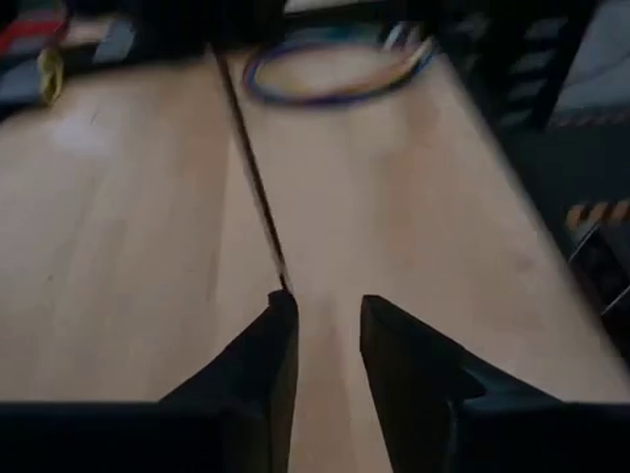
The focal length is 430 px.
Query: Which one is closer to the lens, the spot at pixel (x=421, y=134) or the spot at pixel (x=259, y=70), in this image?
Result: The spot at pixel (x=421, y=134).
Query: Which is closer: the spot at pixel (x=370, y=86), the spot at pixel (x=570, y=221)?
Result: The spot at pixel (x=570, y=221).
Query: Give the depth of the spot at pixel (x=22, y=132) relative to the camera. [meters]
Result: 0.486 meters.
